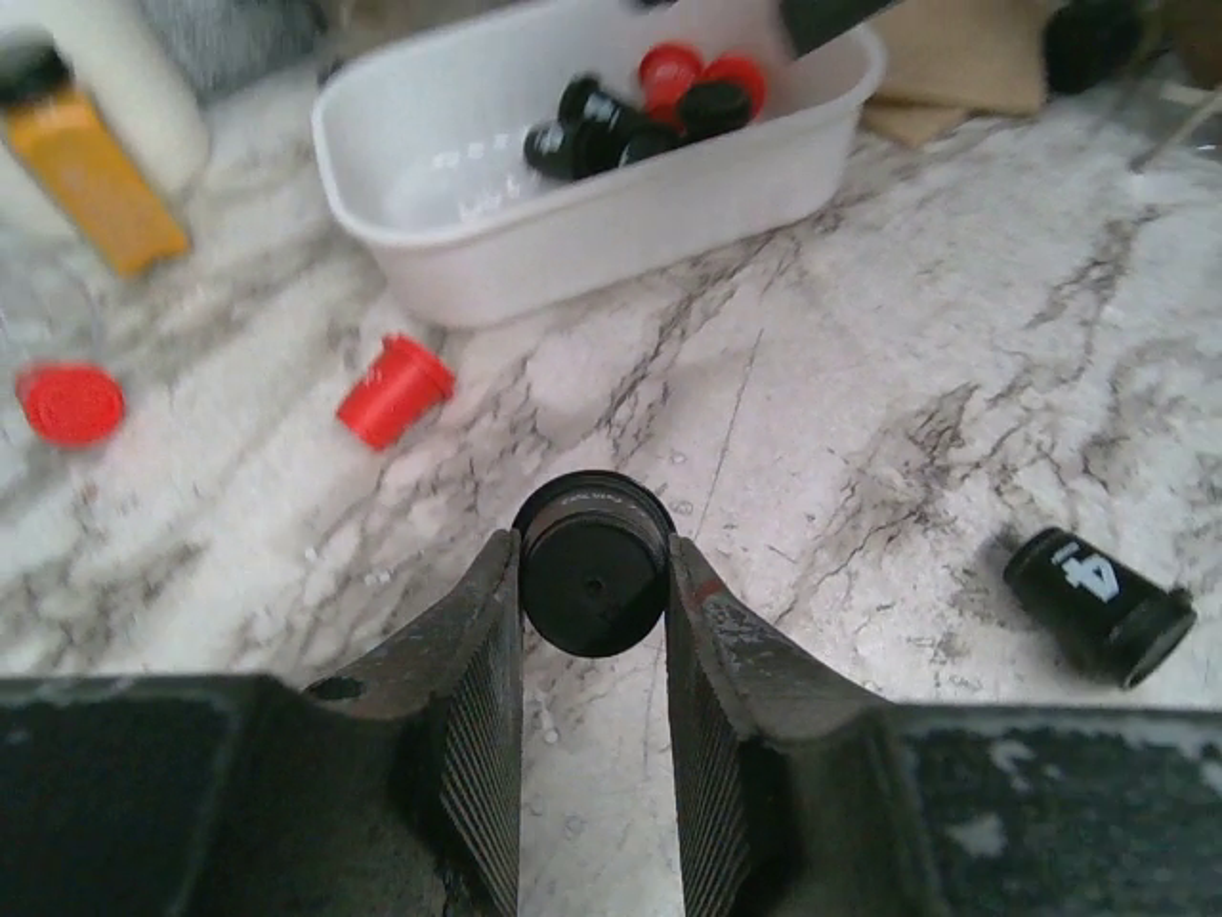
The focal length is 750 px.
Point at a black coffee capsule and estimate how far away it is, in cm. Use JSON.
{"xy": [1117, 625], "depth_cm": 20.1}
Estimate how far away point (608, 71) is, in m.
0.411
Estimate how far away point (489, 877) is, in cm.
8.1
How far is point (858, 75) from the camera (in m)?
0.328
